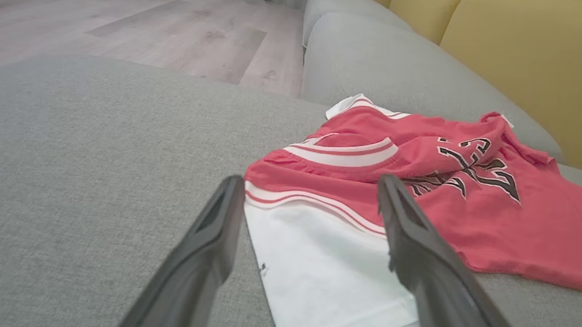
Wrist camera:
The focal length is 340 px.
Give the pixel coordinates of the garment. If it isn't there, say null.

474,205

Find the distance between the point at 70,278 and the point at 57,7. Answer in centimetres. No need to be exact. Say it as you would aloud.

Two hundred six centimetres.

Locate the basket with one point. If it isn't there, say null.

null

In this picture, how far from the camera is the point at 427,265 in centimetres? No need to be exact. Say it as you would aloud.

Seven centimetres.

